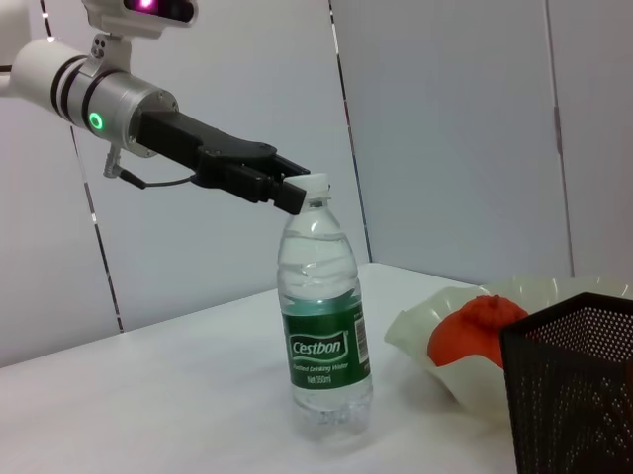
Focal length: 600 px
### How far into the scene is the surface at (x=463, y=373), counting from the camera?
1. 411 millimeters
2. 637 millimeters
1. 411 millimeters

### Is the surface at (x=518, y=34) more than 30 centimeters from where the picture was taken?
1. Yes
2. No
1. Yes

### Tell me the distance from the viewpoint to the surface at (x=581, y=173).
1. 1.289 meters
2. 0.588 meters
2. 0.588 meters

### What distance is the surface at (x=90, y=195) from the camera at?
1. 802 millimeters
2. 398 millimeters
1. 802 millimeters

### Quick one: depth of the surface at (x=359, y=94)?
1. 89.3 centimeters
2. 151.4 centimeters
1. 89.3 centimeters

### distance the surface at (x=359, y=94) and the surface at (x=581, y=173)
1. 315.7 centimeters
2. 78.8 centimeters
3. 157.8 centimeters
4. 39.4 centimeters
4. 39.4 centimeters

